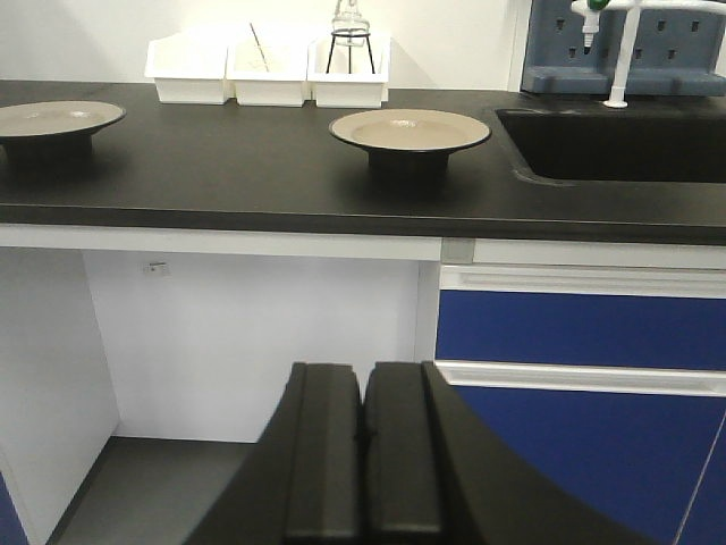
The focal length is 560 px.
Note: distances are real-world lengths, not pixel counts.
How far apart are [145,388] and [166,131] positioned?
0.623 meters

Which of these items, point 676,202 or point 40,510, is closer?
point 676,202

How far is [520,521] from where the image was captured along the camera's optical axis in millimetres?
66

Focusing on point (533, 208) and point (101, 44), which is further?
point (101, 44)

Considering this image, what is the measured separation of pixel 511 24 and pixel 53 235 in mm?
1002

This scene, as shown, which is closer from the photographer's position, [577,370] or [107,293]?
[577,370]

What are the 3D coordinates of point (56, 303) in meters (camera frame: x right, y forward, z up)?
(-0.565, 1.037, -0.085)

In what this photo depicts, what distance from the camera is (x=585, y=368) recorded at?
2.361 feet

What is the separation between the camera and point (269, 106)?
1.113m

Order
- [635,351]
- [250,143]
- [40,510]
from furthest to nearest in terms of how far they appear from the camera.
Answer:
[40,510]
[250,143]
[635,351]

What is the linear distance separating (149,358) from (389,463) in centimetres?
124.2

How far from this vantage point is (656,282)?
2.174 feet

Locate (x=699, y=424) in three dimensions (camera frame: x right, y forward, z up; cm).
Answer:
(44.8, 74.6, -22.1)

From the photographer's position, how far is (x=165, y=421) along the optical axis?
1301 mm

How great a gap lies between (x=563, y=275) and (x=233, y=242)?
39.3 centimetres

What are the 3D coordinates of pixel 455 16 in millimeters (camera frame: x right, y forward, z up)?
(202, 1216, 524)

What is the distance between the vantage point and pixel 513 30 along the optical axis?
3.999 feet

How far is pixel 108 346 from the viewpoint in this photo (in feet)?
3.985

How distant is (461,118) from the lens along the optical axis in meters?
0.829

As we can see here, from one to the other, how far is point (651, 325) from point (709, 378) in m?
0.122

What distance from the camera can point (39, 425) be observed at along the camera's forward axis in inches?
39.29

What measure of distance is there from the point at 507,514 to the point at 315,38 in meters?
1.242

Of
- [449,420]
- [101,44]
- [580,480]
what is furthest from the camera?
[101,44]
